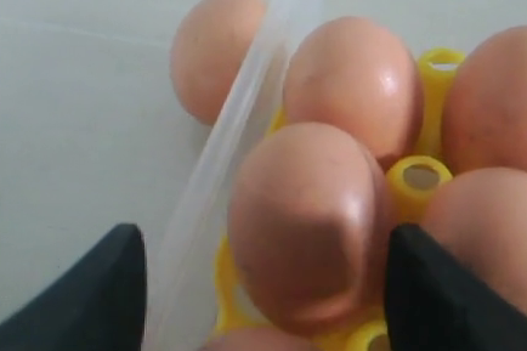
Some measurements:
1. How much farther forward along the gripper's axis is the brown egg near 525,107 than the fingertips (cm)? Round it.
~4 cm
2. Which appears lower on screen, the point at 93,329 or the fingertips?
The point at 93,329
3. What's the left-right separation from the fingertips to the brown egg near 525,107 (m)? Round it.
Right 0.06 m
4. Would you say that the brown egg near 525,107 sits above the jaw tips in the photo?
Yes
